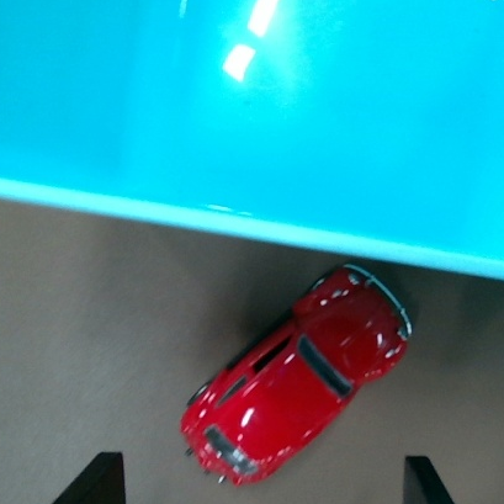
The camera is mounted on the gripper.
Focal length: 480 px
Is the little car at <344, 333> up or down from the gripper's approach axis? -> Up
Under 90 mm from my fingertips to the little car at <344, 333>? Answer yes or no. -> Yes
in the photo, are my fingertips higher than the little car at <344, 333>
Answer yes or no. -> No
